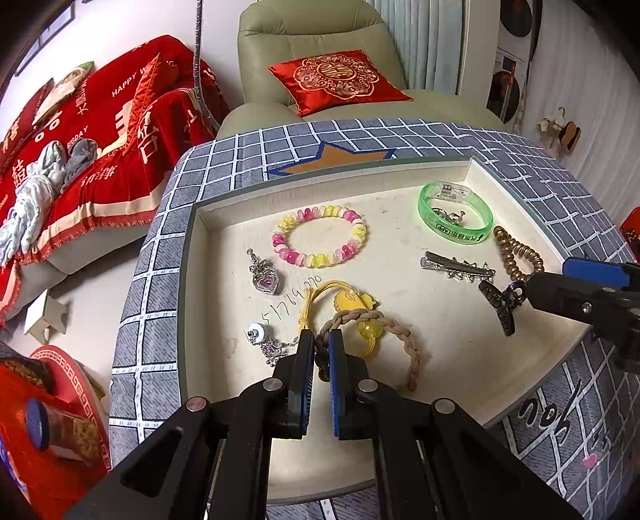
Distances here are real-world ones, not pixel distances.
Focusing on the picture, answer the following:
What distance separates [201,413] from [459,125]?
1.749 feet

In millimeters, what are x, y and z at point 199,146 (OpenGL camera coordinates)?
(-208, 214, -337)

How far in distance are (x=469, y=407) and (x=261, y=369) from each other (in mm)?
127

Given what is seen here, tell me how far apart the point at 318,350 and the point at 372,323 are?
1.41 inches

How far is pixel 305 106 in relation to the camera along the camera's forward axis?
0.673m

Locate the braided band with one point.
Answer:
[407, 342]

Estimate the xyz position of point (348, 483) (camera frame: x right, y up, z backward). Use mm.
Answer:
(13, -110, -95)

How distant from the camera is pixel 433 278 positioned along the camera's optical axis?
0.164 m

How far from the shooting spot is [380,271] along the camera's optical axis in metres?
0.170

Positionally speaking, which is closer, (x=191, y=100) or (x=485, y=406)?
(x=485, y=406)

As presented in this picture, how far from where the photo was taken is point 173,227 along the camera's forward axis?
0.214m

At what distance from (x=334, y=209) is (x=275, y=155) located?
0.149 metres

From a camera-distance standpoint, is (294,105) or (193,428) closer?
(193,428)

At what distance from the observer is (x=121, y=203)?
629mm

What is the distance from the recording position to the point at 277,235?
0.604 feet

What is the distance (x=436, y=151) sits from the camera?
284mm

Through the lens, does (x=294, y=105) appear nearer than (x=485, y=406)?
No

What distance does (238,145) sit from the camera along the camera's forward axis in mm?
321
